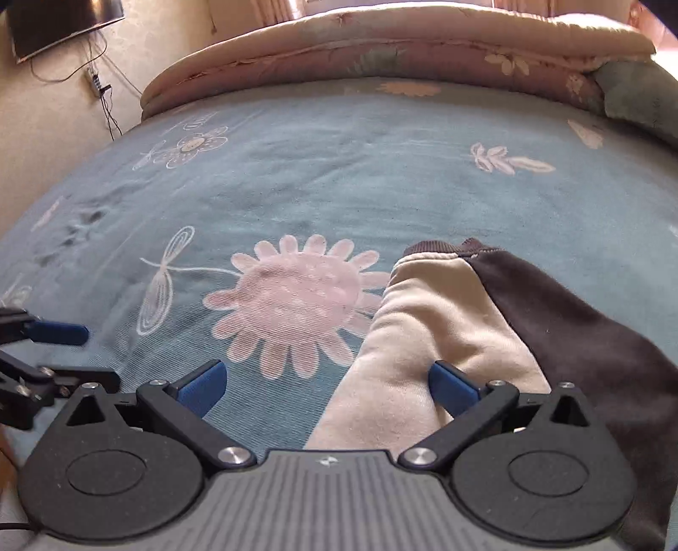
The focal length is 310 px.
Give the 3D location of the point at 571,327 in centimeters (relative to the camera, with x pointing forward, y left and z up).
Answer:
(14.2, -14.0, -2.1)

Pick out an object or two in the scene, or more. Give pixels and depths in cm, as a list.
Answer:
- sheet (339, 170): 36.0 cm
- folded quilt (382, 47): 64.4 cm
- garment (424, 322): 15.4 cm
- large pink printed flower (297, 297): 23.6 cm

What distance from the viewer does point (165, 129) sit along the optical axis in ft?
2.35

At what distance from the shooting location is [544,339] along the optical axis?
0.14m

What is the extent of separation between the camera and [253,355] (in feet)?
0.68

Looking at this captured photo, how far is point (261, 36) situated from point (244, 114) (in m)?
0.42

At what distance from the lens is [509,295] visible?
160mm

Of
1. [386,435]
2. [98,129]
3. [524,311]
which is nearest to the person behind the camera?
[386,435]

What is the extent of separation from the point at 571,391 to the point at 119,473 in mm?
118

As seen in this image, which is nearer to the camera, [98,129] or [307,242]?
[307,242]

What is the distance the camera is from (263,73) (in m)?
0.80

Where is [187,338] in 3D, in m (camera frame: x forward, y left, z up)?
(0.224, 0.107, -0.036)

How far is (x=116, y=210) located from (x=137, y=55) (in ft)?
5.80

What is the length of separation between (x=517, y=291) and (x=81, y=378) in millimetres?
248

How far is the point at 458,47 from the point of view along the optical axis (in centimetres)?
57.6

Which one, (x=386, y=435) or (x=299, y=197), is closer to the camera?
(x=386, y=435)

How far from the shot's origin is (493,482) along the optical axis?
46 mm

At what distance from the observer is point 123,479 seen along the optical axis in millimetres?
43
